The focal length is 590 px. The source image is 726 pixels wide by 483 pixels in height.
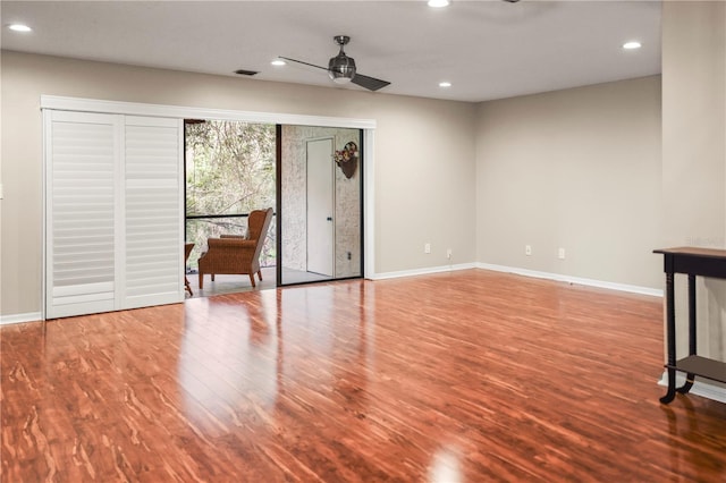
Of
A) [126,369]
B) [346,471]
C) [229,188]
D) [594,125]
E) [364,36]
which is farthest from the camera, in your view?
[229,188]

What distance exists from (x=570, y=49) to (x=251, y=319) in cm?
367

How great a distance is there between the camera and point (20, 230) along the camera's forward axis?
5172mm

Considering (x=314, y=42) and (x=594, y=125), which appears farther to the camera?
(x=594, y=125)

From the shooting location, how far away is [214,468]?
7.96ft

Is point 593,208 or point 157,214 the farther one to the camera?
point 593,208

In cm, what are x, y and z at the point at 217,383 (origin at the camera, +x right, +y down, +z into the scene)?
(-87, 85, 351)

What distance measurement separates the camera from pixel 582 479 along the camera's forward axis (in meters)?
2.29

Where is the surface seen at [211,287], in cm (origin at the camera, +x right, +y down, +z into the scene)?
(-187, 57, 723)

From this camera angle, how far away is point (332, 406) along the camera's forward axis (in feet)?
10.3

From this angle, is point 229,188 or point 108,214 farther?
point 229,188

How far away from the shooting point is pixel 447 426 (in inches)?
112

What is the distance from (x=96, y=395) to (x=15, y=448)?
710 millimetres

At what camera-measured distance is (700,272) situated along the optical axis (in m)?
2.94

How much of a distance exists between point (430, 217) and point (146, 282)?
12.5 feet

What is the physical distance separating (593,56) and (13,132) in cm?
519

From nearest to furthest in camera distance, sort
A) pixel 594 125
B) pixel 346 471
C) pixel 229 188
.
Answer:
1. pixel 346 471
2. pixel 594 125
3. pixel 229 188

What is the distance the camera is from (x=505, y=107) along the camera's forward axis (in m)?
7.95

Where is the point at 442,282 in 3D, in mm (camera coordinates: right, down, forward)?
(978, 506, 7160)

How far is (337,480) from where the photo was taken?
232 cm

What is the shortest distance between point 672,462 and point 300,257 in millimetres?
6334

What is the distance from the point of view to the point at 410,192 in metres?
7.75

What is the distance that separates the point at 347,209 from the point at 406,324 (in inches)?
117
